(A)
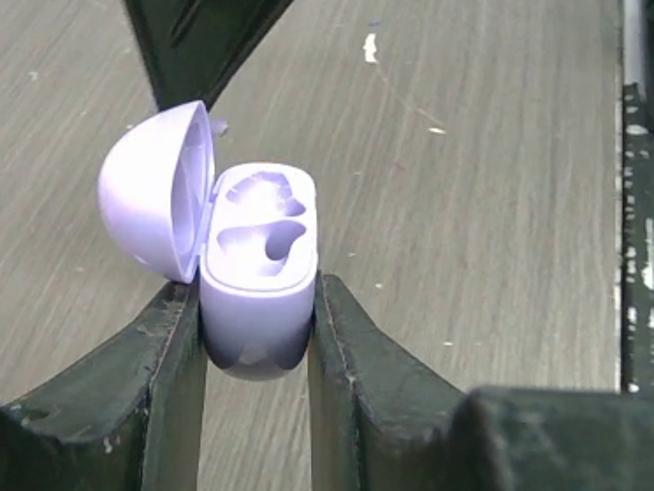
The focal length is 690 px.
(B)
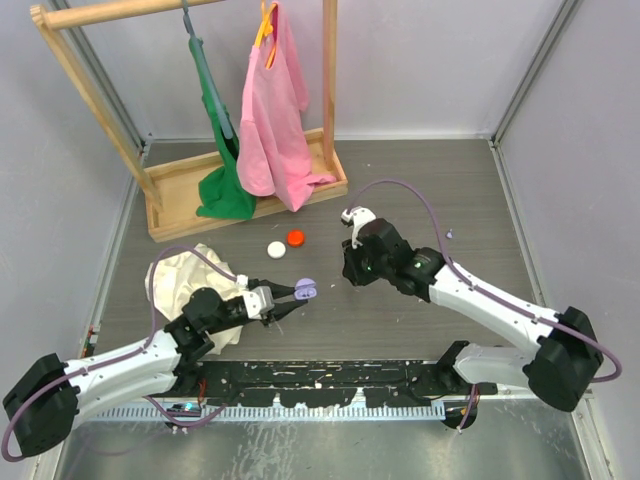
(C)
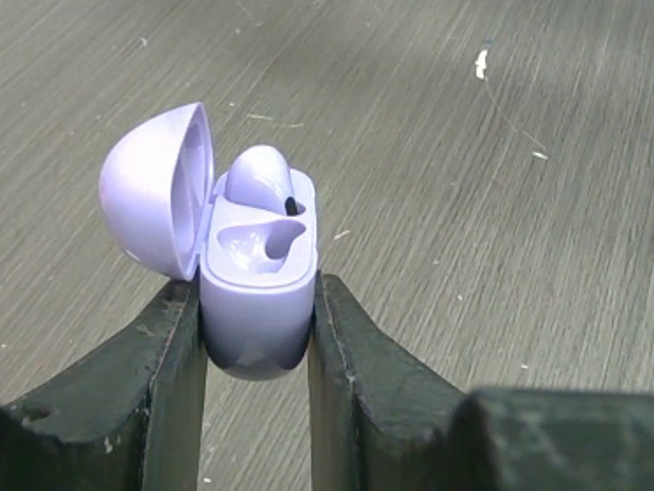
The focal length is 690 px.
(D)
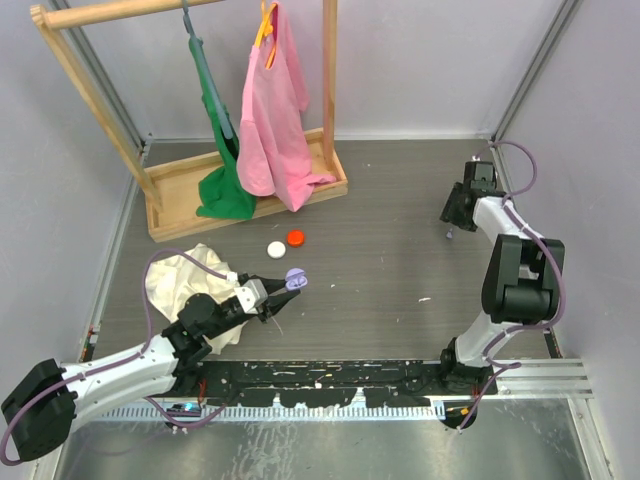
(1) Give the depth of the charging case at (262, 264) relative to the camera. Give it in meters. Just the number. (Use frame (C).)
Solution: 0.121
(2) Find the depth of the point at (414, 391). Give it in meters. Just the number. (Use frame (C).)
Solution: 0.086
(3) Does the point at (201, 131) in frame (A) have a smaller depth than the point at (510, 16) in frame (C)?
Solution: yes
